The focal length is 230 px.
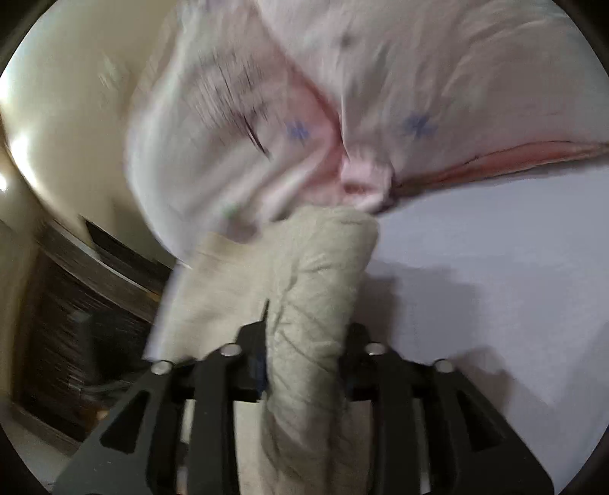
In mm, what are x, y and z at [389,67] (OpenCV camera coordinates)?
(59, -125, 115)

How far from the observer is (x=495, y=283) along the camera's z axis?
12.3 cm

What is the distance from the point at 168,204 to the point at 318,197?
264 millimetres

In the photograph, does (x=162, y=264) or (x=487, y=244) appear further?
(x=162, y=264)

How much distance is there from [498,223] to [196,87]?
0.33m

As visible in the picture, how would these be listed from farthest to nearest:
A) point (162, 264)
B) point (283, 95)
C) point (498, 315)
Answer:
point (162, 264), point (283, 95), point (498, 315)

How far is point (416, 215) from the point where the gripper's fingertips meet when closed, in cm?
14.4

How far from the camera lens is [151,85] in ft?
0.71

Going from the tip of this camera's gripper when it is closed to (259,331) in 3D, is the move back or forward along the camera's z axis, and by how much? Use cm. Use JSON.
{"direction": "back", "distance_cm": 3.5}

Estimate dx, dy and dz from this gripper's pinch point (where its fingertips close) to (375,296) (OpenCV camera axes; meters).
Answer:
(0.060, 0.002, 0.061)

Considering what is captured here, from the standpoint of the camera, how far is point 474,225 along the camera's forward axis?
0.502ft

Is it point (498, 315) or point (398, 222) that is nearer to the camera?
point (498, 315)

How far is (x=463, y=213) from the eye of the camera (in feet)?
0.54

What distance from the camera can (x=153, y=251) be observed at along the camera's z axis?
1.18 m

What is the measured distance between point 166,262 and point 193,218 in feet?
3.57

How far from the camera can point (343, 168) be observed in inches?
9.21

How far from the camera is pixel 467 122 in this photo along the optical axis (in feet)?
0.40

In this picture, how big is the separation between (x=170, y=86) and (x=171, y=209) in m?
0.21

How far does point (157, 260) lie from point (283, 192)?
1193mm

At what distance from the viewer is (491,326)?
0.371 feet

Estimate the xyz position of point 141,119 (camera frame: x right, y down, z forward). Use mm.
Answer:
(-255, -207, 261)

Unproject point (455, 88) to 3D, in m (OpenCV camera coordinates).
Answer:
(0.103, -0.109, 0.104)

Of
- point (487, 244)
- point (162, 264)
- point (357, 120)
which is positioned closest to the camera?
point (487, 244)

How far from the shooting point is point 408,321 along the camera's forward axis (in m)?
0.16

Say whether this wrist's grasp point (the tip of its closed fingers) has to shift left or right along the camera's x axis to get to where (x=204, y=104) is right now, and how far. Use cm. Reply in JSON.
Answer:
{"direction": "left", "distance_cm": 11.4}

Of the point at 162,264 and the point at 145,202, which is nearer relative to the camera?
the point at 145,202

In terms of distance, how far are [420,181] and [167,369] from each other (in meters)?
0.24
